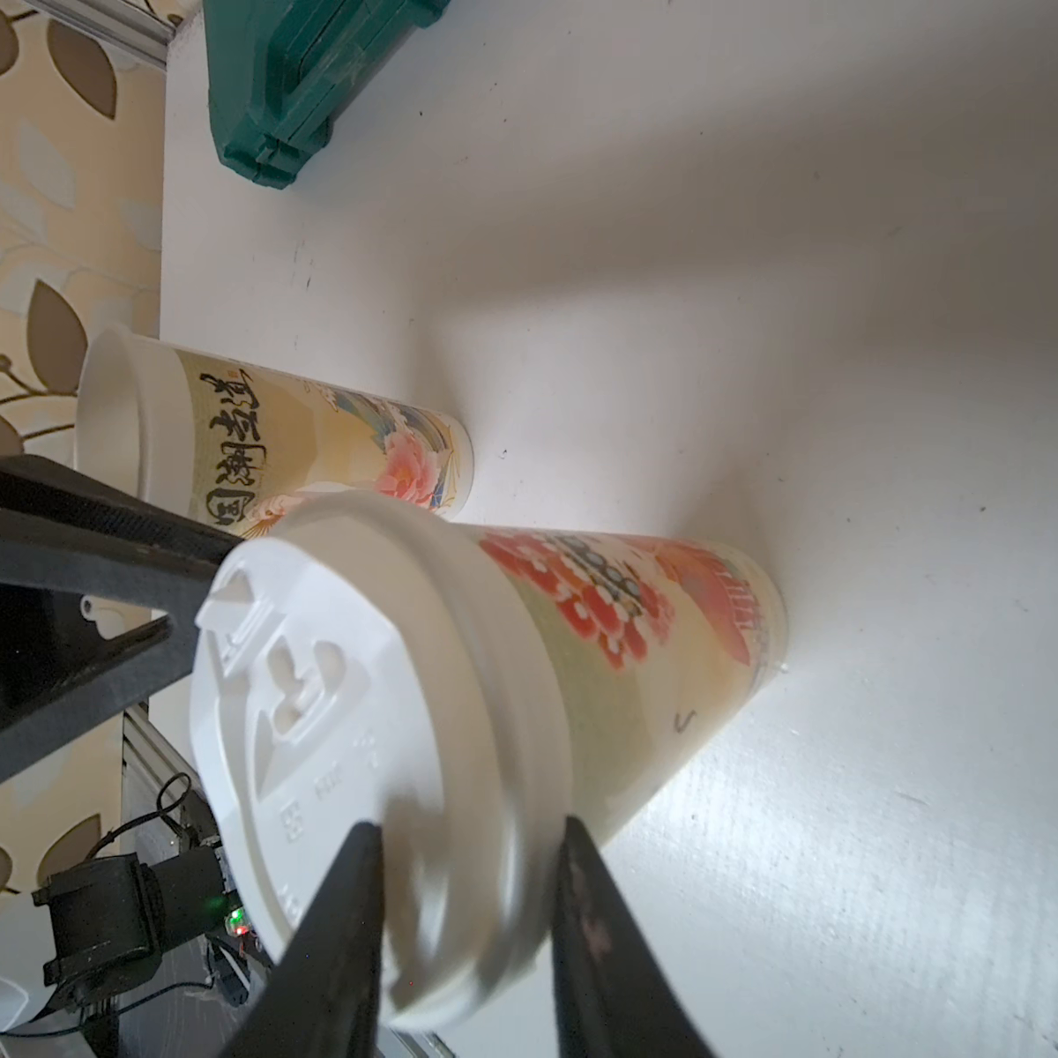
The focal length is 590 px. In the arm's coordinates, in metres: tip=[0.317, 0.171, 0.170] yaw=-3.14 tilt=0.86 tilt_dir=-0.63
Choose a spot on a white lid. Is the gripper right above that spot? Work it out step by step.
White lid: at (375, 692)
Spot straight below the gripper: (460, 855)
Gap right in the image: about -0.007 m
Gap up in the image: about 0.025 m
Image right, in the arm's axes = (cos(yaw), sin(yaw)) = (cos(-3.14), sin(-3.14)) = (-1.000, -0.002)
Image up, in the arm's axes = (-sin(yaw), cos(yaw)) = (0.002, -1.000)
Move = gap right * image right + gap up * image up = -0.007 * (-1.000, -0.002) + 0.025 * (0.002, -1.000) = (0.007, -0.025) m
Target = tip + move = (0.317, 0.171) + (0.007, -0.025) = (0.324, 0.146) m
Length of the move = sqrt(0.007^2 + (-0.025)^2) = 0.026 m
Lined up (within 0.02 m)? 0.026 >= 0.02, so no
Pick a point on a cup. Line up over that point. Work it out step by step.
Cup: at (222, 438)
Spot straight below the gripper: (460, 855)
Gap right in the image: about -0.147 m
Gap up in the image: about 0.077 m
Image right, in the arm's axes = (cos(yaw), sin(yaw)) = (cos(-3.14), sin(-3.14)) = (-1.000, -0.002)
Image up, in the arm's axes = (-sin(yaw), cos(yaw)) = (0.002, -1.000)
Move = gap right * image right + gap up * image up = -0.147 * (-1.000, -0.002) + 0.077 * (0.002, -1.000) = (0.147, -0.077) m
Target = tip + move = (0.317, 0.171) + (0.147, -0.077) = (0.464, 0.094) m
Length of the move = sqrt(0.147^2 + (-0.077)^2) = 0.166 m
Lined up before moving (within 0.02 m)? 0.166 >= 0.02, so no
